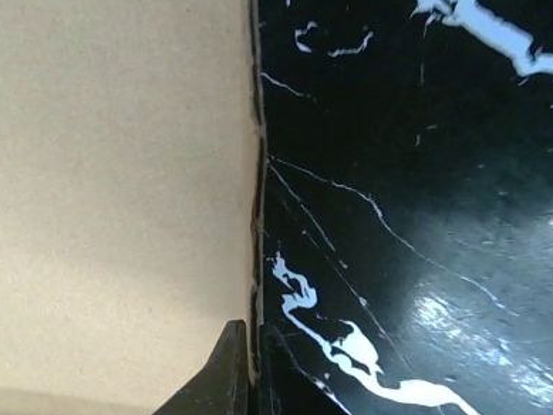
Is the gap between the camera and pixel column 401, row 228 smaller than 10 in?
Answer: Yes.
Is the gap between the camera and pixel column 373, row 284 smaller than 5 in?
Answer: No.
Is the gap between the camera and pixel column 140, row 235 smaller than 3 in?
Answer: No.
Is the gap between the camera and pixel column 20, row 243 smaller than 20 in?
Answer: Yes.
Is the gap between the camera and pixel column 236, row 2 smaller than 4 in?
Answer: No.
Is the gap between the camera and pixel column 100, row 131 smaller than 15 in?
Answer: Yes.
